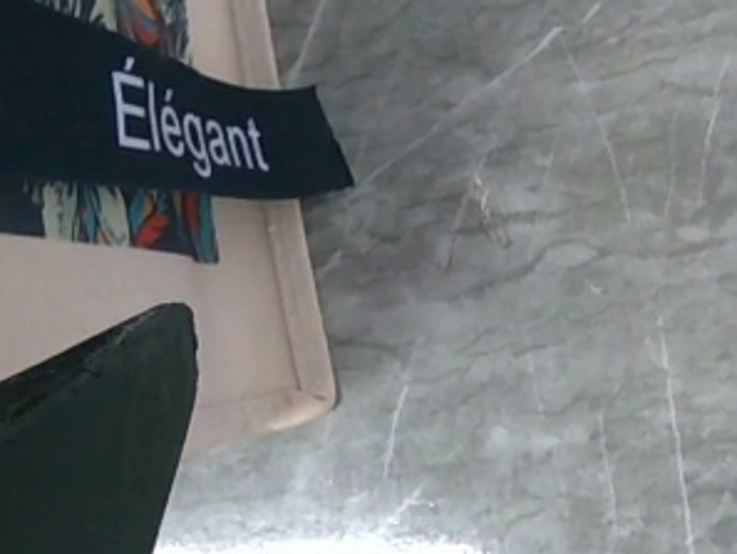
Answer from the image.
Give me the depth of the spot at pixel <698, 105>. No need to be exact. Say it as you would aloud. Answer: Twelve inches
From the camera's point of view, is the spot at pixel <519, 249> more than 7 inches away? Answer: Yes
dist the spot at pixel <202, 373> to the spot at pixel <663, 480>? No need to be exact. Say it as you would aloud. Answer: Six inches
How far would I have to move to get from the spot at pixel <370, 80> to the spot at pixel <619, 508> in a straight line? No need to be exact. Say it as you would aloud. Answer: Six inches
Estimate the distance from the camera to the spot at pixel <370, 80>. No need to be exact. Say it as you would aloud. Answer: Thirteen inches
